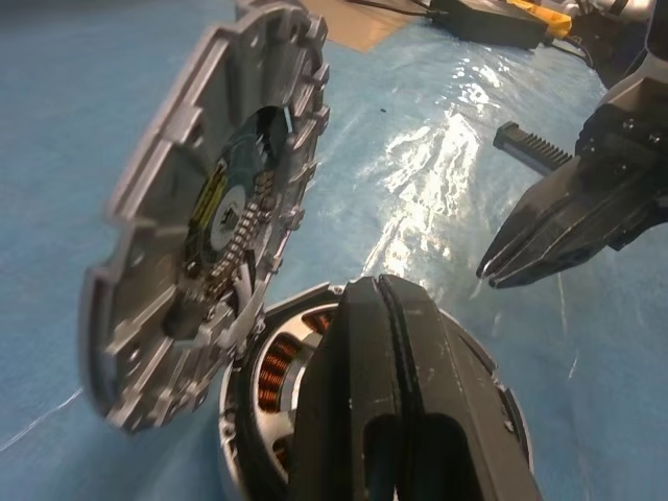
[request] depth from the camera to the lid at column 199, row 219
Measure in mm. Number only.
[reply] 74
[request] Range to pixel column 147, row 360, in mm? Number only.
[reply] 74
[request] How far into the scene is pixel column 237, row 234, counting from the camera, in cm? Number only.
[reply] 10.8
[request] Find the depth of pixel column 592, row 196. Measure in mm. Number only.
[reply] 154
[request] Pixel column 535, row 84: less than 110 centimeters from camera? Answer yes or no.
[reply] yes
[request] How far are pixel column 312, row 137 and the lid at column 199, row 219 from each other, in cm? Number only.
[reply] 5.9
